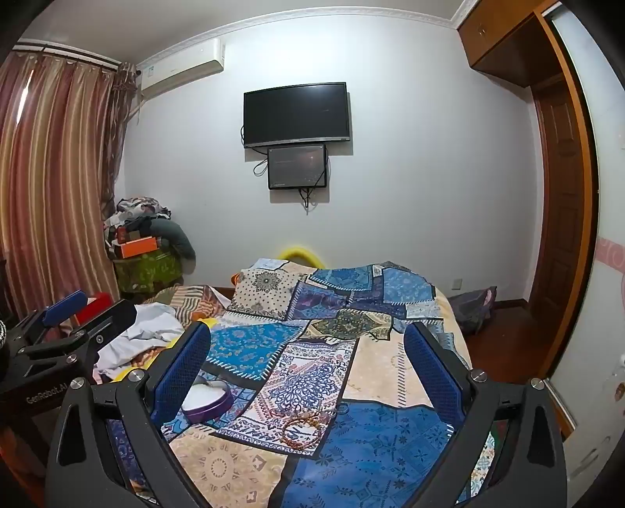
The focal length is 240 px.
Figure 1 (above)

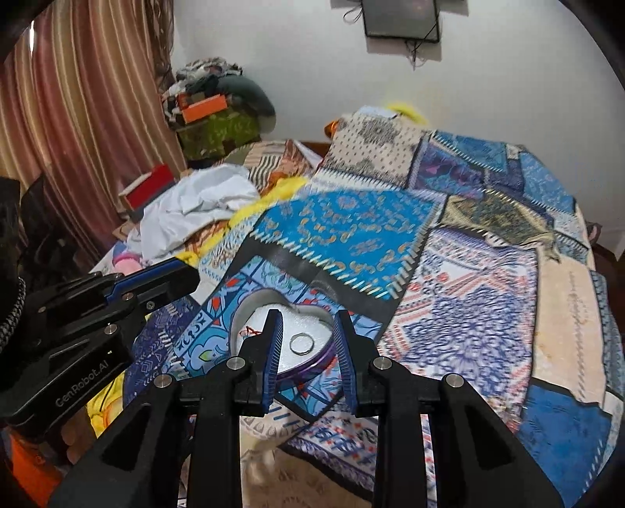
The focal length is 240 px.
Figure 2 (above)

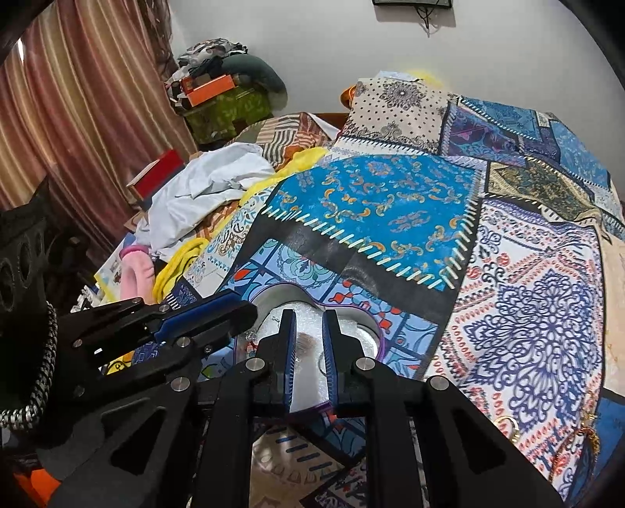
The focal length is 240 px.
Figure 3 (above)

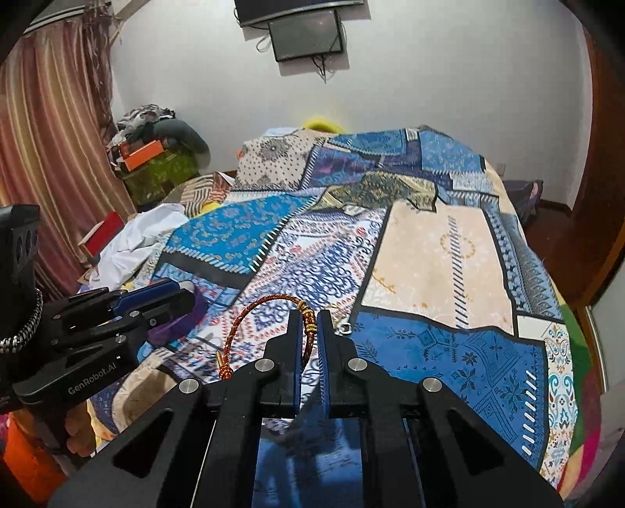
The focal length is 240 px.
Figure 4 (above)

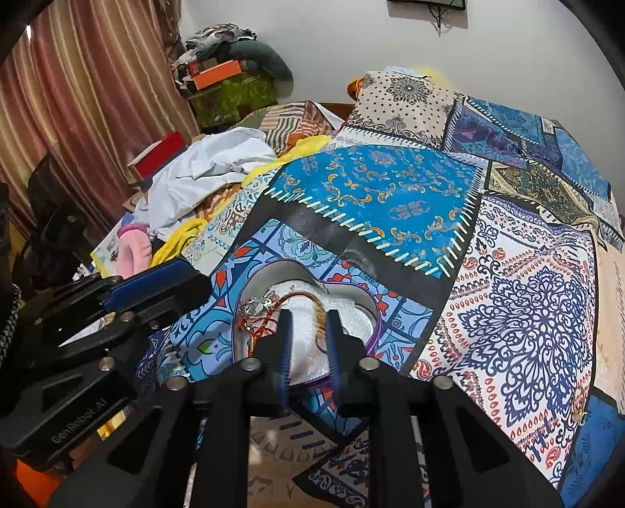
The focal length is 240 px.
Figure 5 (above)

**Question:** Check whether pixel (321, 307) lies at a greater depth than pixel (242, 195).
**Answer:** no

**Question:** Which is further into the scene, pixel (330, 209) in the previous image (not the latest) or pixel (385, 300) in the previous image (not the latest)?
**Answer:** pixel (330, 209) in the previous image (not the latest)

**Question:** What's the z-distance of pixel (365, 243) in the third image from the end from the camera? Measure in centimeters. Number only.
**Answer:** 21.5

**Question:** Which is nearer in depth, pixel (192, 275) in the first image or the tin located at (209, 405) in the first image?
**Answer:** tin located at (209, 405) in the first image

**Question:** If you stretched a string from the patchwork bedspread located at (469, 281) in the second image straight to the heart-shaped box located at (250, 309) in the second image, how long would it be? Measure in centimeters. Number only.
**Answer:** 24.4

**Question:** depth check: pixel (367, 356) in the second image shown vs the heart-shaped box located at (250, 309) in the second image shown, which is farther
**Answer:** heart-shaped box located at (250, 309) in the second image shown

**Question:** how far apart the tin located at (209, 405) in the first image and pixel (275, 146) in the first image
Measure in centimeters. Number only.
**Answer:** 155.1

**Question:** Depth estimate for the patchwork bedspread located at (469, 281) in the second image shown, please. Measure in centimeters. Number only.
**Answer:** 22.9

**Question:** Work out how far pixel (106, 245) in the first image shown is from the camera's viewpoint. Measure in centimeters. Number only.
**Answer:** 142.7

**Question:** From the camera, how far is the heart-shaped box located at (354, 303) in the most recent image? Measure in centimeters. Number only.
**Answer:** 15.7

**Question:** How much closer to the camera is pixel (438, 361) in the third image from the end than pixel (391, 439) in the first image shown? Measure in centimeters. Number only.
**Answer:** 8.8

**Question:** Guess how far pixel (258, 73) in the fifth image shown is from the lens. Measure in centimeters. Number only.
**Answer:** 119.0

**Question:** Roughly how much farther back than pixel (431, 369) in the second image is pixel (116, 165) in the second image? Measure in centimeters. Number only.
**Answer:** 101.6

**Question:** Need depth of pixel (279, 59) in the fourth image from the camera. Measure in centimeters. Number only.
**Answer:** 102.5

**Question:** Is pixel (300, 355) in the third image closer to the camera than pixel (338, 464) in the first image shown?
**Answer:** yes

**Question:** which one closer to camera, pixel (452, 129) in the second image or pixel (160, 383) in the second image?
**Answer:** pixel (160, 383) in the second image

